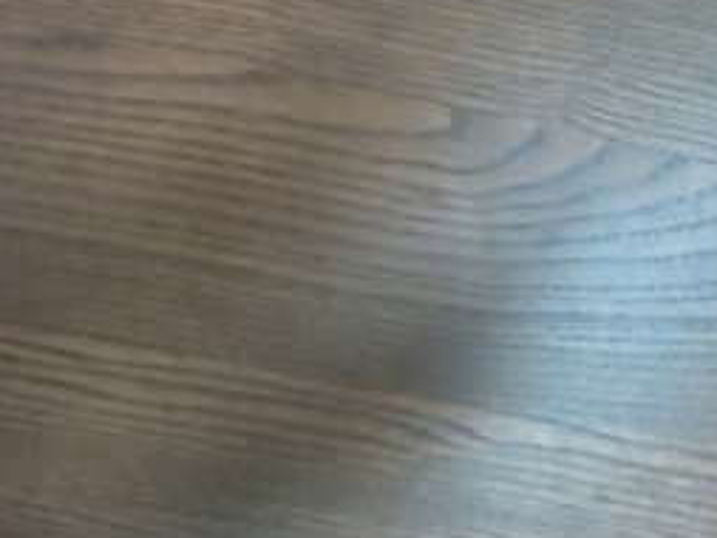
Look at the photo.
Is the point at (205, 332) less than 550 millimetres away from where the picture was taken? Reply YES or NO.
YES
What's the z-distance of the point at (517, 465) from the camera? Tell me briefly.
About 386 millimetres.
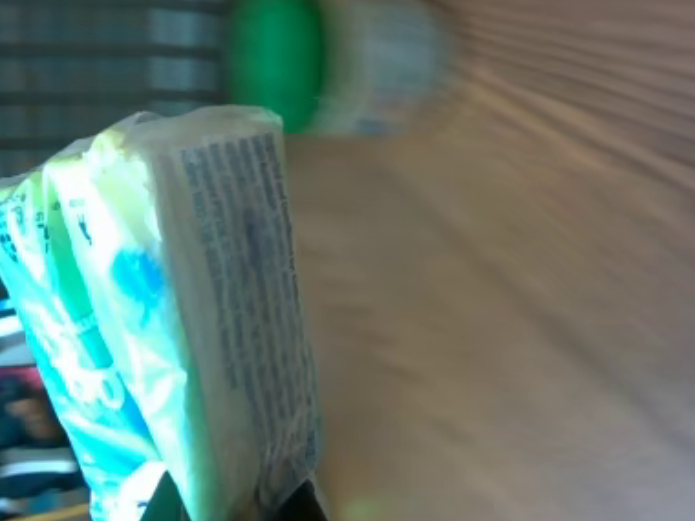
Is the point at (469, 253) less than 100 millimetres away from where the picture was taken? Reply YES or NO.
NO
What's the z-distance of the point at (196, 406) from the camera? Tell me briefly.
About 69 millimetres.
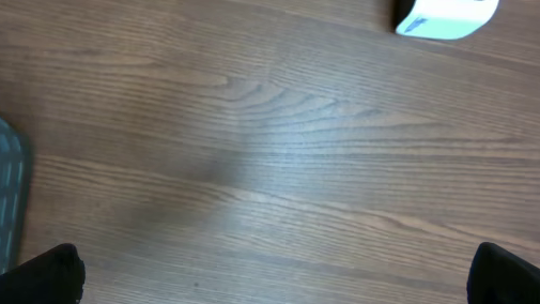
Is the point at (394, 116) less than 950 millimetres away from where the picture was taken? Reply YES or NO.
YES
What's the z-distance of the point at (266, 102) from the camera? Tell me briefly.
About 401 millimetres.
